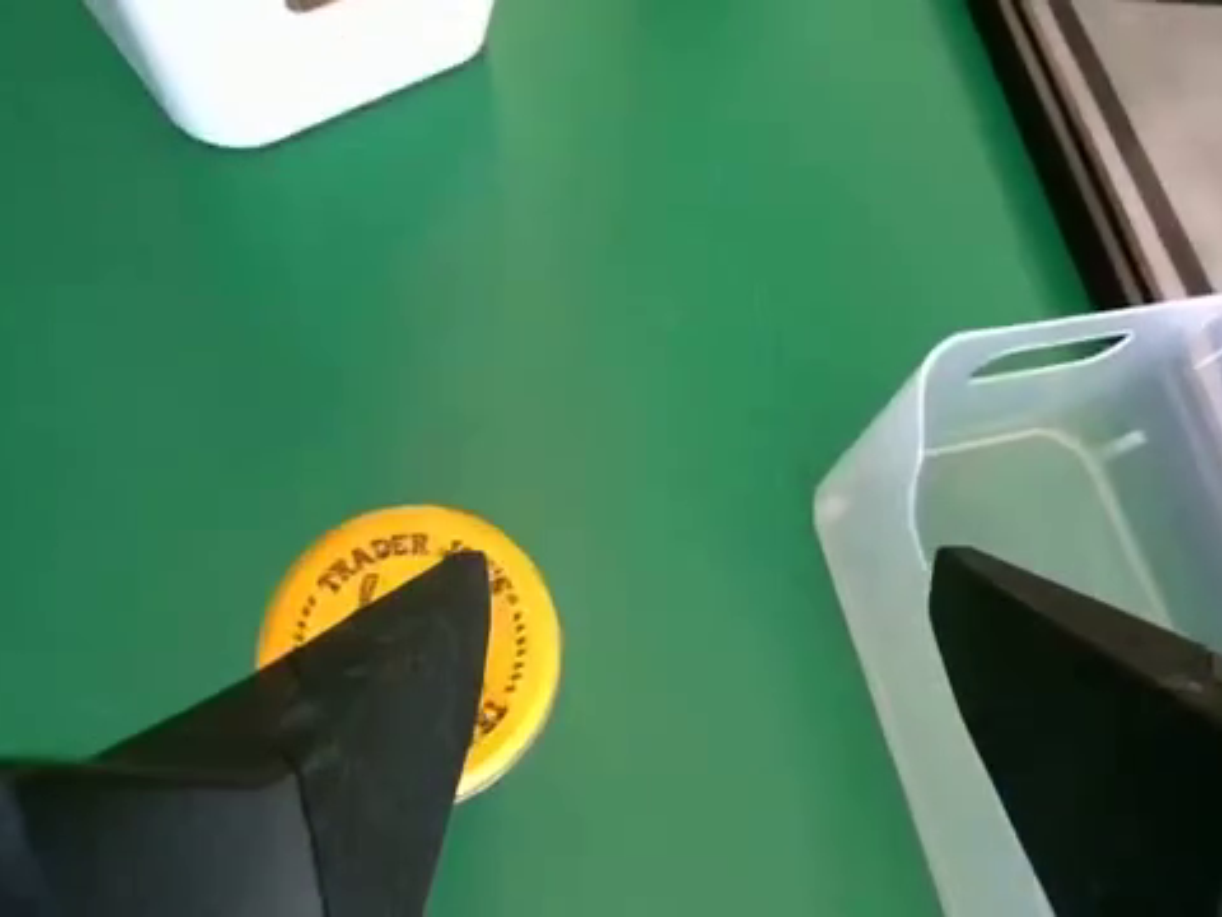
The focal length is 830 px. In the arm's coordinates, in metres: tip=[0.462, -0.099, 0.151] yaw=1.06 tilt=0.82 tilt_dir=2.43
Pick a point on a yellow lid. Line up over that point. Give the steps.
Yellow lid: pixel (518, 643)
Going straight down, the gripper lands at: (552, 727)
Offset right in the image: about -0.021 m
Offset up in the image: about -0.001 m
Image right, in the arm's axes = (cos(yaw), sin(yaw)) = (cos(1.06), sin(1.06)) = (0.489, 0.872)
Image up, in the arm's axes = (-sin(yaw), cos(yaw)) = (-0.872, 0.489)
Move = offset right * image right + offset up * image up = -0.021 * (0.489, 0.872) + (-0.001) * (-0.872, 0.489) = (-0.009, -0.019) m
Target = tip + move = (0.462, -0.099) + (-0.009, -0.019) = (0.453, -0.118) m
Length of the move = sqrt((-0.009)^2 + (-0.019)^2) = 0.021 m
Lined up already (within 0.02 m)? 0.021 >= 0.02, so no
